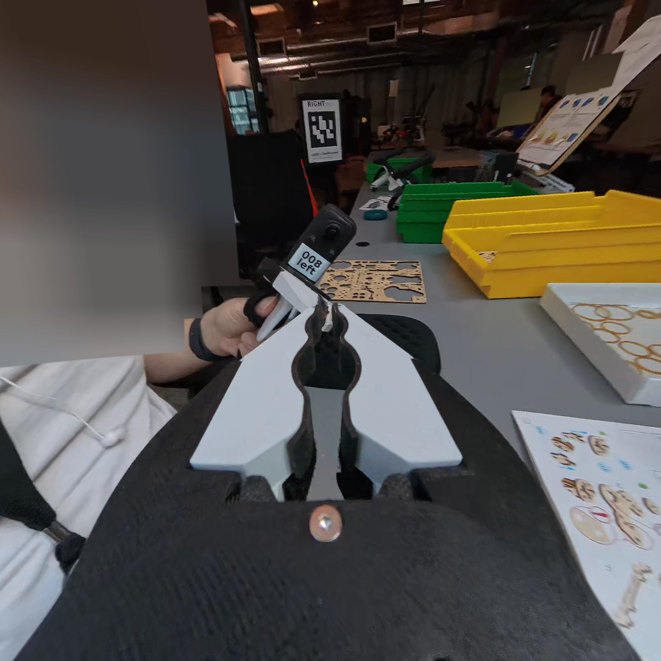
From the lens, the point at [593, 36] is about 4.2 m away.
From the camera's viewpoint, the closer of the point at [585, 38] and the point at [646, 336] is the point at [646, 336].
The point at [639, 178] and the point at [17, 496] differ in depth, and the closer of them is the point at [17, 496].
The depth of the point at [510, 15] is 4.6 m.
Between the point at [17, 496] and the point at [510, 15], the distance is 7.6 m.
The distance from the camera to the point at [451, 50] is 4.9 m.
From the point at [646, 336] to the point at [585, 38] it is 7.0 m.
